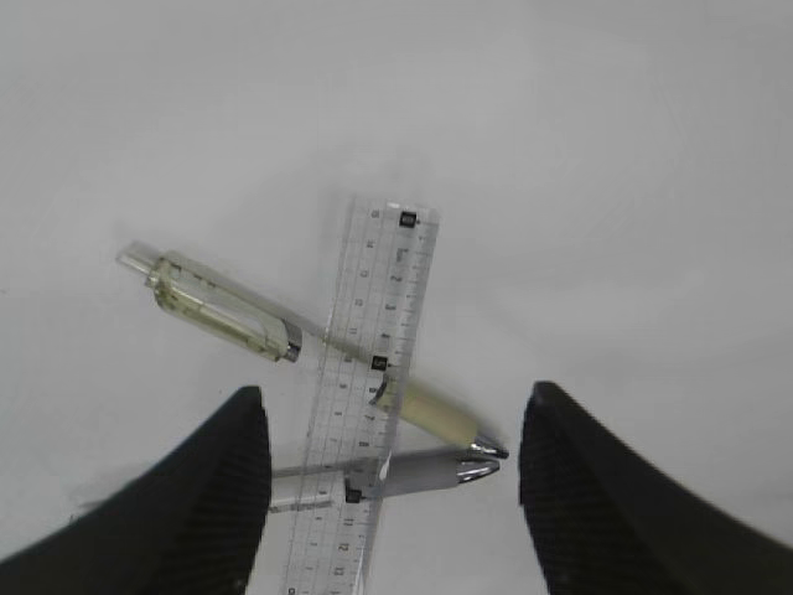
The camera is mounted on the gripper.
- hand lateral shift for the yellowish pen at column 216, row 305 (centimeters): left 5.6
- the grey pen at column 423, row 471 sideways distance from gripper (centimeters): right 1.2
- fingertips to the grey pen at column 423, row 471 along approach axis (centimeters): 6.9
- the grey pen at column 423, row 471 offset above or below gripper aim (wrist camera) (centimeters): down 8.2
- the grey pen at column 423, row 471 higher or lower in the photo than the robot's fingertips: lower
